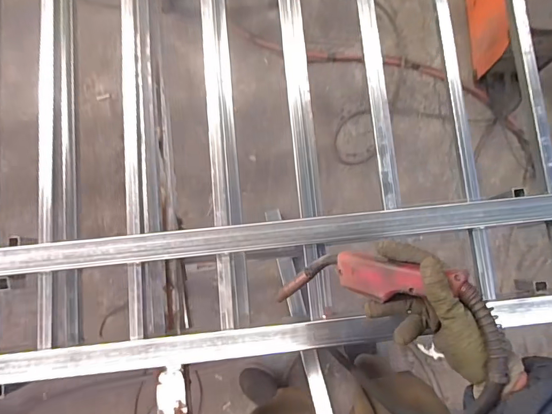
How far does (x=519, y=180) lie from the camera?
1320 millimetres

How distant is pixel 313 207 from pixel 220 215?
14.4cm

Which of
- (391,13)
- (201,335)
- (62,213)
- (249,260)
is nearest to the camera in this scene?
(201,335)

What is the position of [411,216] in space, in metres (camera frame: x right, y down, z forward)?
(0.205, 0.014, 0.611)

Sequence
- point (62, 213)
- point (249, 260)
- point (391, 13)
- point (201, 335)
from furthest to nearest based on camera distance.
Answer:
point (391, 13)
point (249, 260)
point (62, 213)
point (201, 335)

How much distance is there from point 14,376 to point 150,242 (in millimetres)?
262

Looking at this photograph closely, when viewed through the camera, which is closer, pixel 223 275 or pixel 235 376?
pixel 223 275

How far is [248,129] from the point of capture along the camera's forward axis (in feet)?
4.76

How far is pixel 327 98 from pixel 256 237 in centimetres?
99.1

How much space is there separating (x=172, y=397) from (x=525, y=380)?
0.51 m

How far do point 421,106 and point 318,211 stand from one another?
96.9 cm

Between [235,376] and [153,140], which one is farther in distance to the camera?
[235,376]

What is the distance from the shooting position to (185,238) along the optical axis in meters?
0.62

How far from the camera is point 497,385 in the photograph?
0.38m

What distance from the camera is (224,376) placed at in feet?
4.52

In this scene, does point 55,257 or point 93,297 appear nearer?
point 55,257

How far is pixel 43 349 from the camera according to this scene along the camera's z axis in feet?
2.04

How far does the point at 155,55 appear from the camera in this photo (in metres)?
0.74

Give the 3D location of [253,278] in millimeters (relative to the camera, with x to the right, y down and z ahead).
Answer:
(-70, 230, 1350)

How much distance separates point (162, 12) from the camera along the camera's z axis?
4.776 ft

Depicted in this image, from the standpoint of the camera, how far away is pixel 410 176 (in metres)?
1.45

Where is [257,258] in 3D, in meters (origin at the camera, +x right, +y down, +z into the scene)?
(-0.055, 0.167, 1.354)

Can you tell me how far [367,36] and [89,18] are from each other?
1.10 meters
